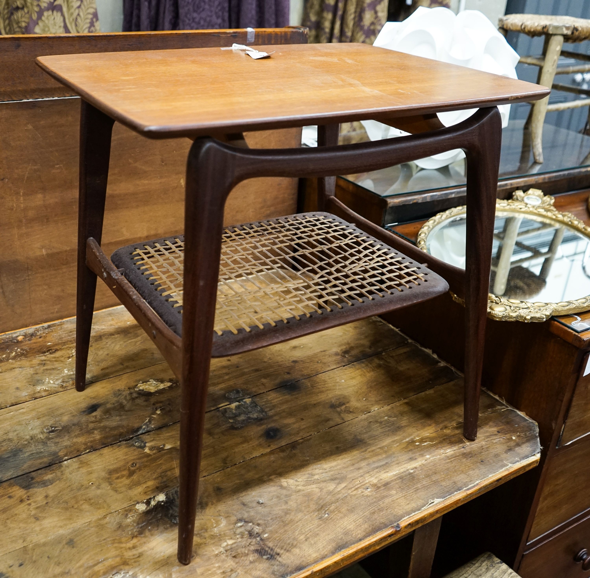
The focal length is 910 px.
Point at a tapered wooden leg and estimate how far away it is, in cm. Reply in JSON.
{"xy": [199, 320], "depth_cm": 103.1}
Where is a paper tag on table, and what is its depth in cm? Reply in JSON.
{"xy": [249, 51], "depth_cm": 132.0}
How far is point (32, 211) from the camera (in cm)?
149.6
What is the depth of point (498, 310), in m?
1.36
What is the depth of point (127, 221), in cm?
160.5
